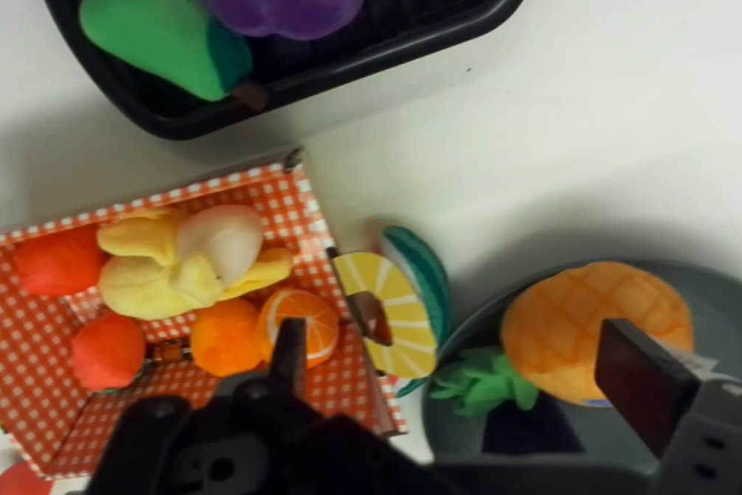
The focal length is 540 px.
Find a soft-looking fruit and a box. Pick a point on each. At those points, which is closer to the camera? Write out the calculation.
Soft-looking fruit: at (550, 334), depth ≈ 29.3 cm
Box: at (4, 330), depth ≈ 37.1 cm
Depths: 29.3 < 37.1
Closer to the camera: soft-looking fruit
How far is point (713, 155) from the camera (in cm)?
31.9
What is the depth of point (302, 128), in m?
0.341
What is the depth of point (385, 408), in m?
0.338
